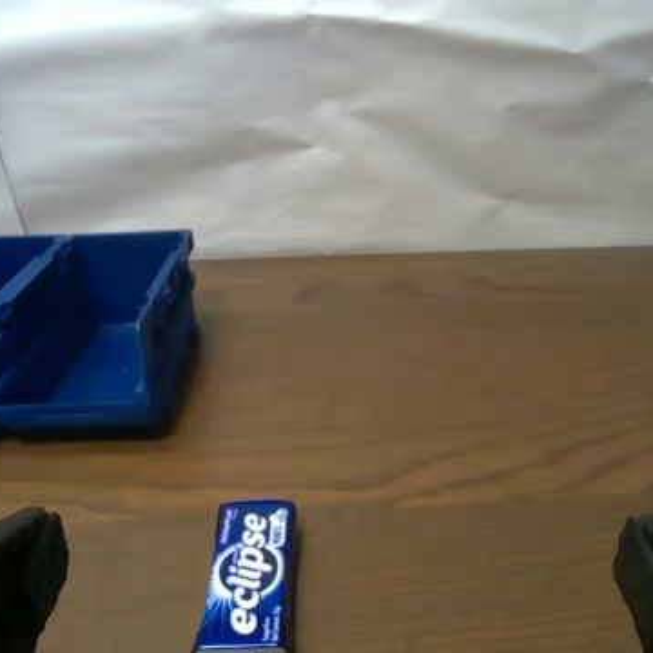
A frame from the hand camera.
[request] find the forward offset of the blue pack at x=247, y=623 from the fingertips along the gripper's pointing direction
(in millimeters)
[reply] 84 mm
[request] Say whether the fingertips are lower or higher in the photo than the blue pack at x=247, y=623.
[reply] Higher
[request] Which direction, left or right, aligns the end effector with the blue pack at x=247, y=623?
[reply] Left
